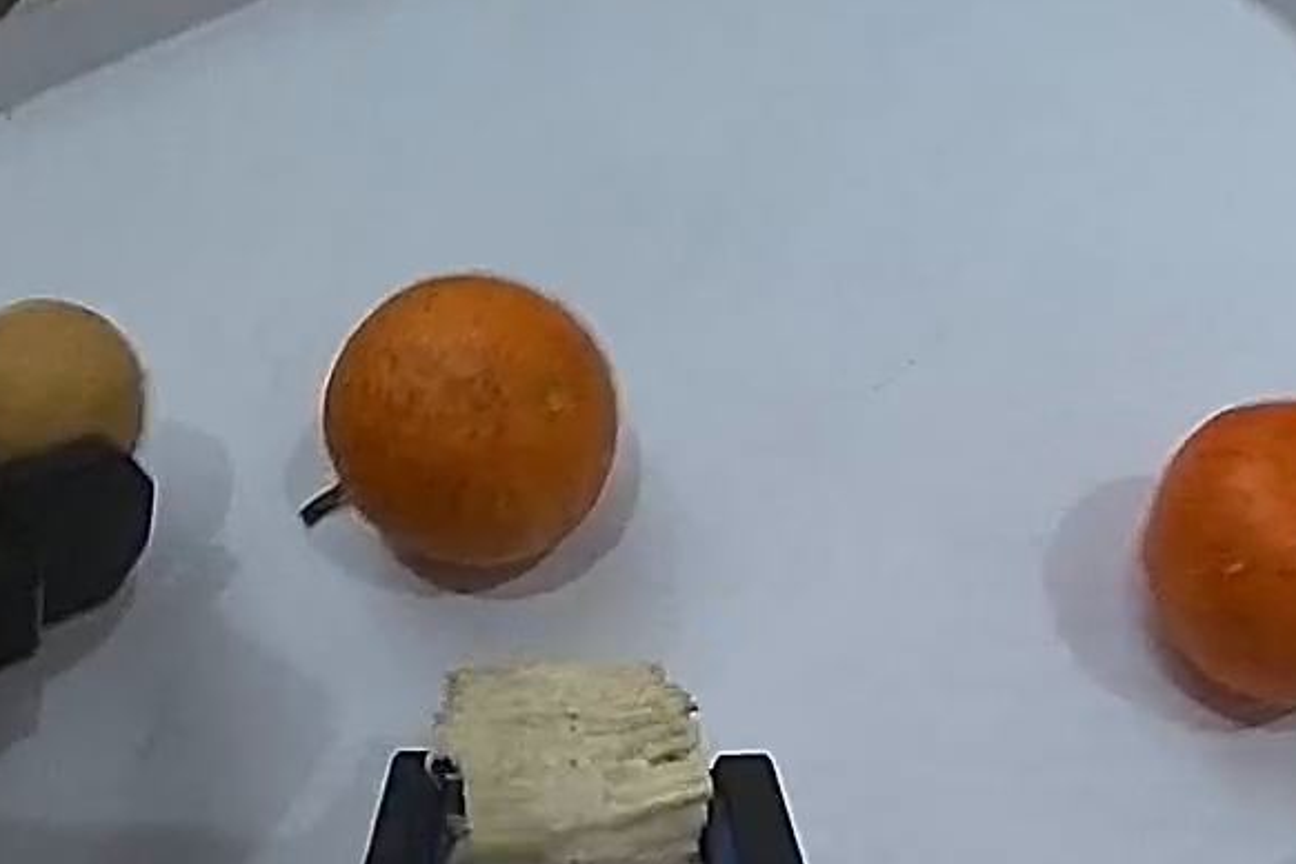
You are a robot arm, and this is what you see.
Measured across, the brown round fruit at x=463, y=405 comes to 0.032 meters.
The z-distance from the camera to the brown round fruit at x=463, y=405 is 0.139 meters.
